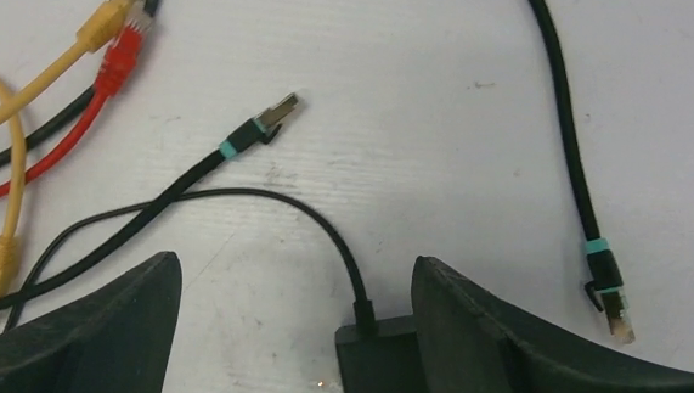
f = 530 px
What distance is point (540,307) from the camera at (mm)? Leave out the unit.
Answer:
240
What's the distance from my viewpoint to point (57,62) (mm)? Leave out the unit.
Answer:
227
How far into the scene is point (508,117), counting from the camera (mm)? Leave out the unit.
Answer:
245
Point (114,132) to point (508,117), how far (mm)? Leave out the unit.
Answer:
188
Is point (552,139) less than 500 millimeters from the camera?
Answer:
yes
What is the distance between the camera and point (114,132) (mm)? Leave out the unit.
Answer:
253
Compute the norm of the vector from point (552,139) to point (505,12). I need it in mm. Leave out the unit.
Answer:
62
